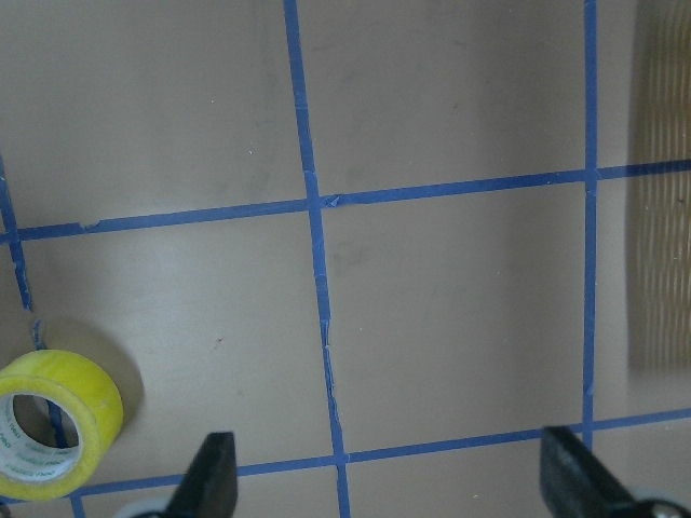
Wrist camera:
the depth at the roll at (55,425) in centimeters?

44.6 cm

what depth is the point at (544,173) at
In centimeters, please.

42.3 cm

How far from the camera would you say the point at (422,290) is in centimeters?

43.9 cm

